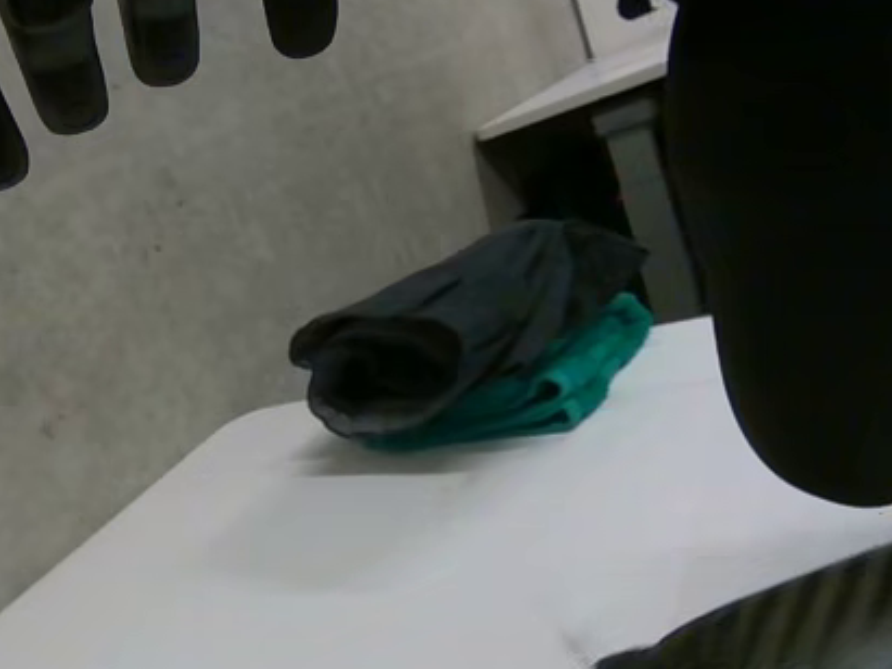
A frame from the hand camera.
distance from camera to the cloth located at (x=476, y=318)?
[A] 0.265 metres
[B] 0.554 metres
[B] 0.554 metres

